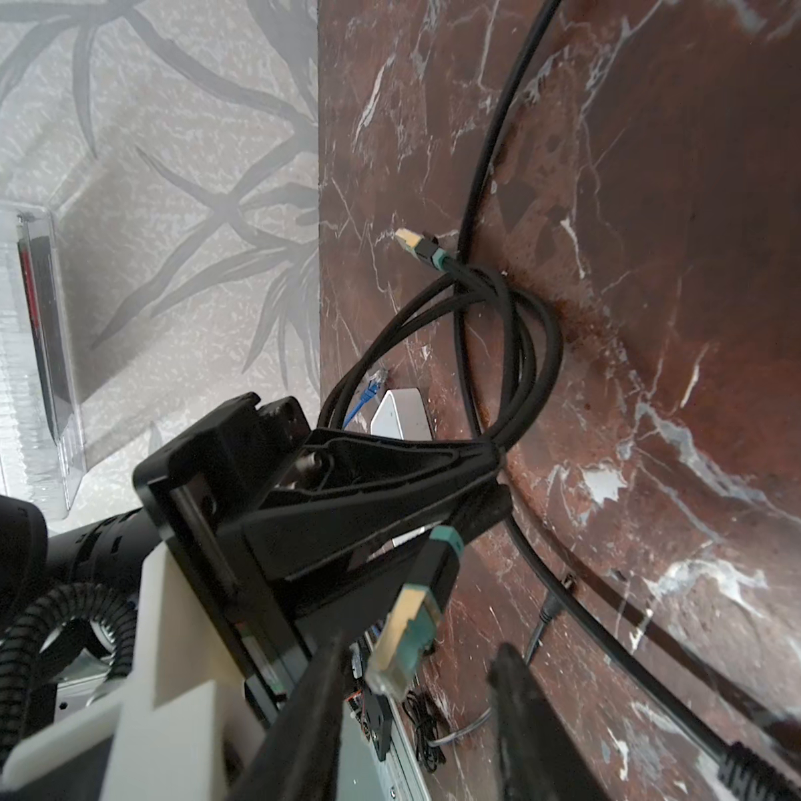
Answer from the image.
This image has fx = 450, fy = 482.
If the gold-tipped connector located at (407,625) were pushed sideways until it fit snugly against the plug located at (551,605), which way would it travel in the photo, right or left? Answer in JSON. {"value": "right"}
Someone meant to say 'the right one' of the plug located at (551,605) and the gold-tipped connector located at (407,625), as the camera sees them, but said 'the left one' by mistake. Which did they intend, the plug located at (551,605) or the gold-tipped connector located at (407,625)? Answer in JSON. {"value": "the plug"}
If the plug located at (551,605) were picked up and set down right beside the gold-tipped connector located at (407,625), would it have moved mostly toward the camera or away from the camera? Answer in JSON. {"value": "toward the camera"}
